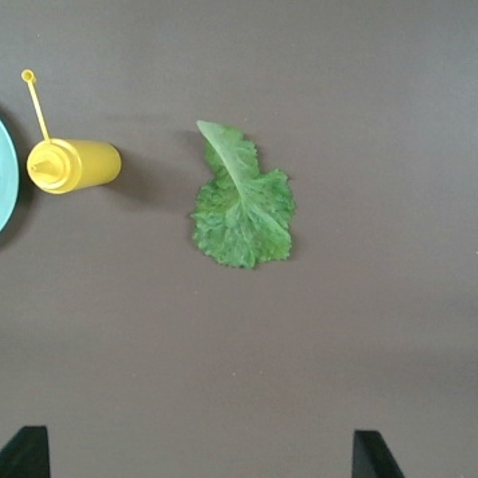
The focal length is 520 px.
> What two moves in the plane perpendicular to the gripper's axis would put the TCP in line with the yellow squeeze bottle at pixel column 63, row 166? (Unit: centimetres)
Left by 13.6 centimetres, then up by 10.0 centimetres
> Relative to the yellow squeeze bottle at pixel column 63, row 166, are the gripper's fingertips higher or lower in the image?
Lower
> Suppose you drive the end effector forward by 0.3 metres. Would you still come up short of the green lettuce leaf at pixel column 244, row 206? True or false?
True
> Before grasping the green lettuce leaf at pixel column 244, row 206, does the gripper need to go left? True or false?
False
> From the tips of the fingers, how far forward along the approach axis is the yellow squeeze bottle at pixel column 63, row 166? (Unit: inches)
About 11.3 inches
